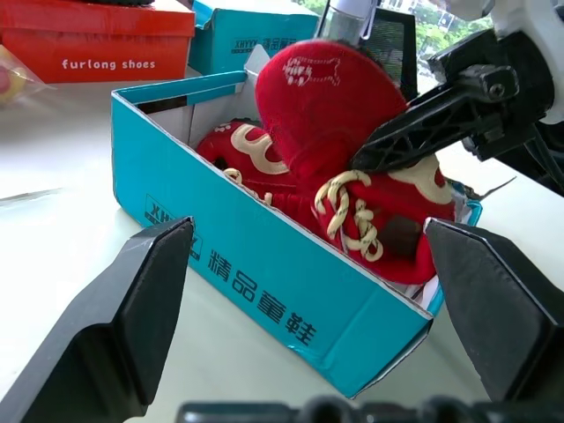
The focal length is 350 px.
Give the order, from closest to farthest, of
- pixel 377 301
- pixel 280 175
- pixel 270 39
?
pixel 377 301
pixel 280 175
pixel 270 39

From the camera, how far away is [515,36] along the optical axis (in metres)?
0.15

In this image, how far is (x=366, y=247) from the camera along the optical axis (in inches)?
6.93

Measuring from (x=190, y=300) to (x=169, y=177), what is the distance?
0.235ft

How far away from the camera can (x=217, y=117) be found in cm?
25.9

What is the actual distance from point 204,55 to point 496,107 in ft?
1.15

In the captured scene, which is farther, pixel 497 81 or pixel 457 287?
pixel 497 81

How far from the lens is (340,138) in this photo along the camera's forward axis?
0.602ft

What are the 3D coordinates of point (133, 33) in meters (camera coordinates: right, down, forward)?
(-0.145, -0.176, 0.334)

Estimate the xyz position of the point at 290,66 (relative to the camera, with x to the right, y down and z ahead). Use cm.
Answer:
(0.4, -7.5, 17.7)

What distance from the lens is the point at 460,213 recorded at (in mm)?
209

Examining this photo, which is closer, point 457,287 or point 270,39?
point 457,287

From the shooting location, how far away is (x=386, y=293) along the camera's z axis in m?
0.14

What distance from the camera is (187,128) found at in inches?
9.31

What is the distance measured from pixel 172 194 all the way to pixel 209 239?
31 mm

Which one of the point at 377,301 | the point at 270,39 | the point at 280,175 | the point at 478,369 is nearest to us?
the point at 478,369

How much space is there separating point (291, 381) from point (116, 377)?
134 mm

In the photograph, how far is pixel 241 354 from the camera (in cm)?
18.3

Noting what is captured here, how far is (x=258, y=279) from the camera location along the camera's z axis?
0.17m

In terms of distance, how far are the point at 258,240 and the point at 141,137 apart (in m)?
0.08

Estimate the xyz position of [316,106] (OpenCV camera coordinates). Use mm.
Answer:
(18, -56, 180)

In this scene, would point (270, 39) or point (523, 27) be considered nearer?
point (523, 27)

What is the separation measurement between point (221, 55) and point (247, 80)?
0.18 metres
